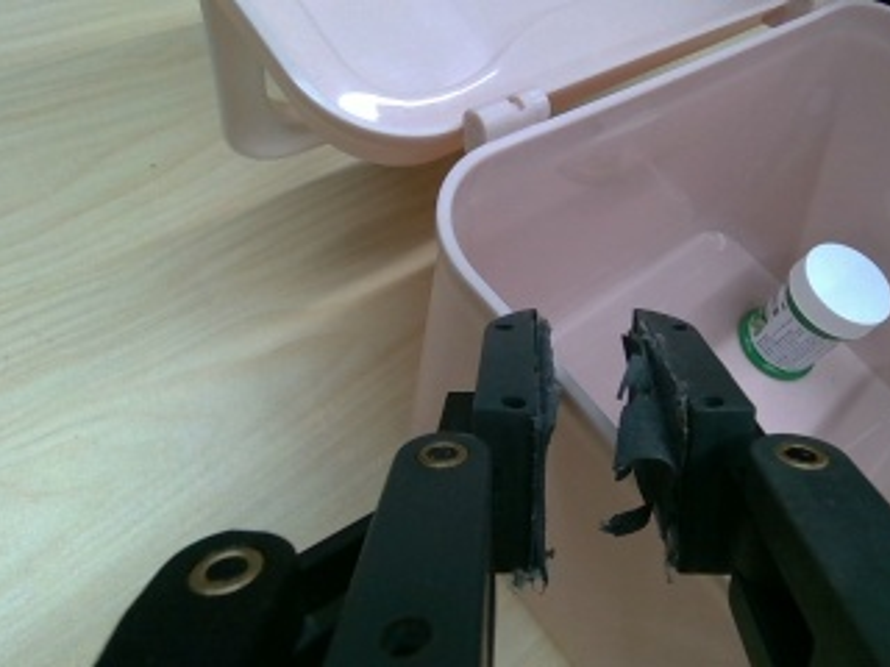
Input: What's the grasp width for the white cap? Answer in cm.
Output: 4 cm.
